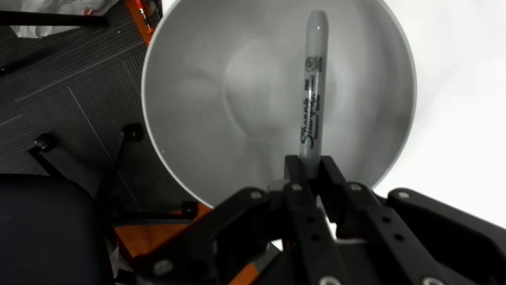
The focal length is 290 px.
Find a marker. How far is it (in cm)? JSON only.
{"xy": [317, 33], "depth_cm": 14.8}
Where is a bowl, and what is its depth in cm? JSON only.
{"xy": [223, 71], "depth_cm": 23.6}
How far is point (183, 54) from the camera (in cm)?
19.4
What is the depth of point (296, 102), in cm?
24.2
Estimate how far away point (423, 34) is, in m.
0.216
